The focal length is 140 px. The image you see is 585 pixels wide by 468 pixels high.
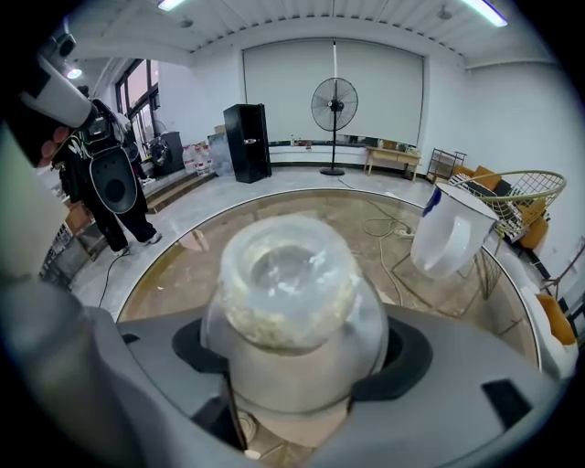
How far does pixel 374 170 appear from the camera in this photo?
240.6 centimetres

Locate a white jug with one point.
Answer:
(448, 229)

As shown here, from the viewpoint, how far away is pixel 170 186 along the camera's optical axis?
1771mm

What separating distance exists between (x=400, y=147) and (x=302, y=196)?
10.655 ft

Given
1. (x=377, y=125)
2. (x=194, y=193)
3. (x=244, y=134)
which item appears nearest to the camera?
(x=244, y=134)

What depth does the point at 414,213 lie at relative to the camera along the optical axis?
10.35 inches

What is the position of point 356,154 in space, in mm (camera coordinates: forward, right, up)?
(2290, 1128, 1502)

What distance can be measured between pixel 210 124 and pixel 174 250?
353.0 cm

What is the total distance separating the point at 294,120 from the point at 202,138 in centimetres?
210.7

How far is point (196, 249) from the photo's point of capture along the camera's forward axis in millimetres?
218

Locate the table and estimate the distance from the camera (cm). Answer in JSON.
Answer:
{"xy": [183, 265], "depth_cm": 19.5}

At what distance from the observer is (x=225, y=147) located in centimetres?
205.9

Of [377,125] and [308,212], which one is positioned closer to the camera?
[308,212]

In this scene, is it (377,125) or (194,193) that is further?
(377,125)

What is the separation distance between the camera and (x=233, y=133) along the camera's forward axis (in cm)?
149.3

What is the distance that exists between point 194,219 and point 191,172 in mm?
1868

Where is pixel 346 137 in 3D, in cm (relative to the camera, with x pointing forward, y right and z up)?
(228.3, 97.9, 185.8)

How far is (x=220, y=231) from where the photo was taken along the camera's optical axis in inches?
9.99

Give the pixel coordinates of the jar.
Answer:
[292, 293]

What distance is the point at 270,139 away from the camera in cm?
251.1
